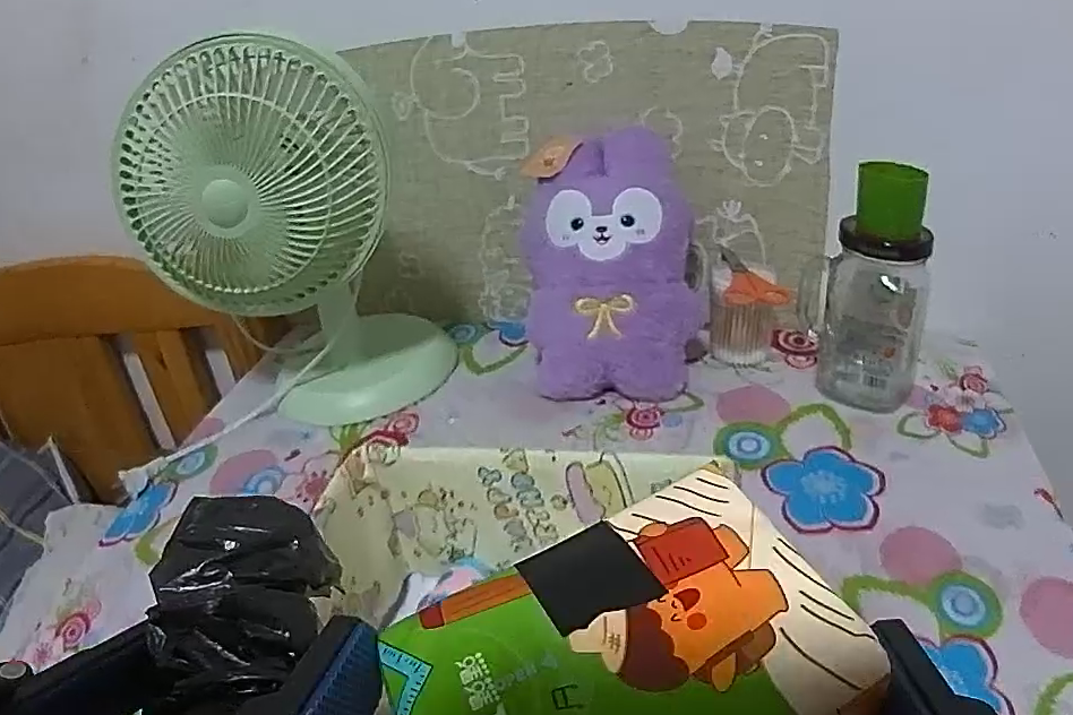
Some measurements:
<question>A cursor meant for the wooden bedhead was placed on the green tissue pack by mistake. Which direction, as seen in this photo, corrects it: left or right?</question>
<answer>left</answer>
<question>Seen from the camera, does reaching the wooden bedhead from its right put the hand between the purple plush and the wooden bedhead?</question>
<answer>yes</answer>
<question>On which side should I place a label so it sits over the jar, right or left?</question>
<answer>right</answer>
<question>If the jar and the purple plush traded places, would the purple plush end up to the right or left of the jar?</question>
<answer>right</answer>
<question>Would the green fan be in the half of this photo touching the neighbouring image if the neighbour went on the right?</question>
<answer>no</answer>
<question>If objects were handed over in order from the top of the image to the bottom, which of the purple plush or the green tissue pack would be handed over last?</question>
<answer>the green tissue pack</answer>
